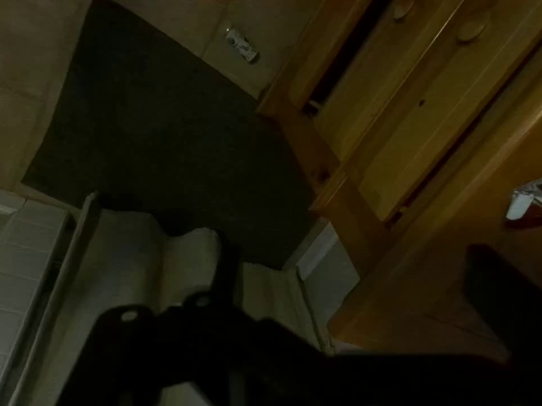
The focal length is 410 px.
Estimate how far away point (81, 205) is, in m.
1.254
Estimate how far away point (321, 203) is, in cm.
74.5
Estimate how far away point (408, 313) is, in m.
0.523
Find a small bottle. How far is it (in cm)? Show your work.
Position in the image: (235, 38)
Opposite edges: (226, 29), (257, 60)
Apparent size = √((257 - 226)² + (60 - 29)²) = 44 px
Physical size ≈ 11.0 cm
Distance from the camera = focal length × physical size / apparent size = 410 × 11.0 / 44 = 102.5 cm
